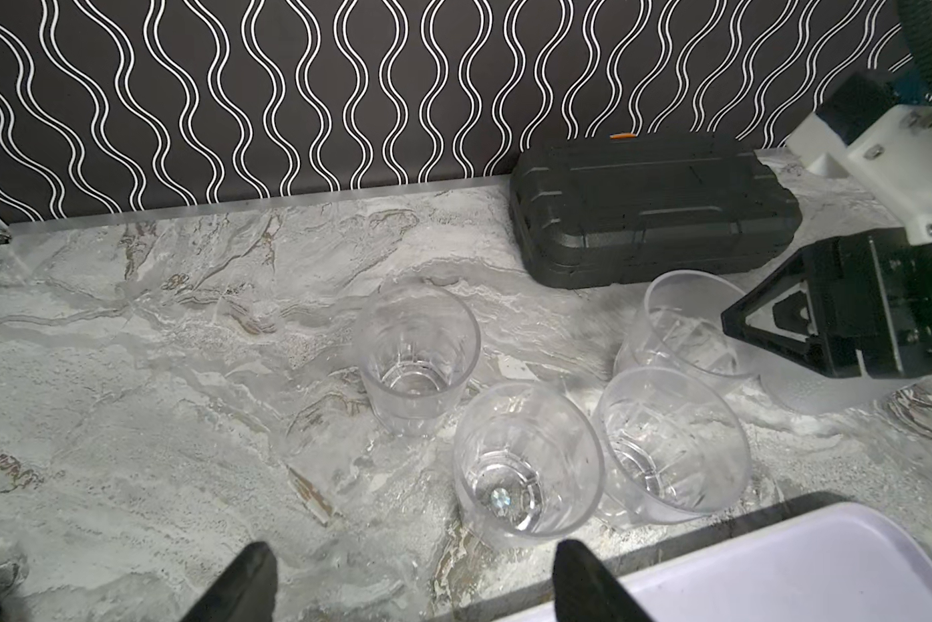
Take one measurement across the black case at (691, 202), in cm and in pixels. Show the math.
True size ≈ 25.3 cm
Edge pixels: (512, 220), (789, 193)
Apparent size = √((789 − 512)² + (220 − 193)²) = 278 px
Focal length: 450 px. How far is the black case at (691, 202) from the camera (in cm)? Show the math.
Distance = focal length × true size ÷ apparent size = 450 × 25.3 ÷ 278 = 41.0 cm
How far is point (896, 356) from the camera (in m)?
0.222
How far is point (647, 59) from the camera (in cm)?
48.9
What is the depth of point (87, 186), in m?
0.478
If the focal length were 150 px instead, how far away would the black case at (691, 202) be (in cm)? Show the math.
Distance = focal length × true size ÷ apparent size = 150 × 25.3 ÷ 278 = 13.7 cm
